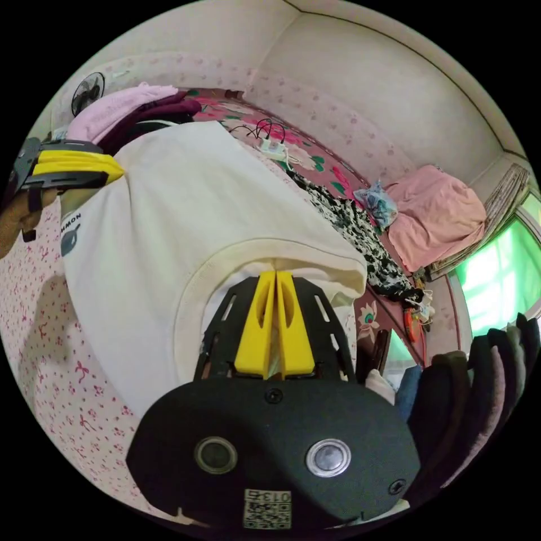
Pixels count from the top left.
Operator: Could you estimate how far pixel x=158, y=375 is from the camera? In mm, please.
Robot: It's roughly 87 millimeters from the lens.
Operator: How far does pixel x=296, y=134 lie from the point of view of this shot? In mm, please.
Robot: It's 1270 millimeters away.
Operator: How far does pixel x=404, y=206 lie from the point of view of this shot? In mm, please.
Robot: The depth is 954 millimeters.
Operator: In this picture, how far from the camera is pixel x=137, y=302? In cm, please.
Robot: 10.0 centimeters from the camera.
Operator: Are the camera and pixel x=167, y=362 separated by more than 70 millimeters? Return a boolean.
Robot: true
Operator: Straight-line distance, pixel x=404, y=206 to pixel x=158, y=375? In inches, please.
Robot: I'd say 63.3 inches.
